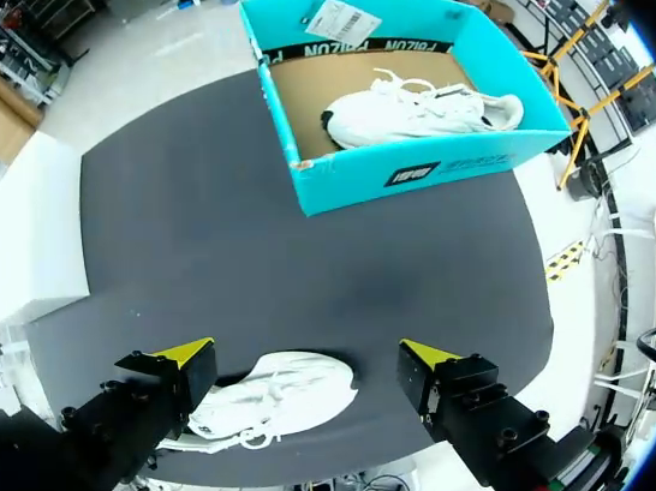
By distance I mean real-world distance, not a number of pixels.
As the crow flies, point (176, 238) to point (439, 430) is 36.4 cm.
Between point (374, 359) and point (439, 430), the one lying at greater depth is point (374, 359).
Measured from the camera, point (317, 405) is 24.3 cm away.
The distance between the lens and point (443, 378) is 6.9 cm.
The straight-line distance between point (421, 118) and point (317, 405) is 35.0 cm.
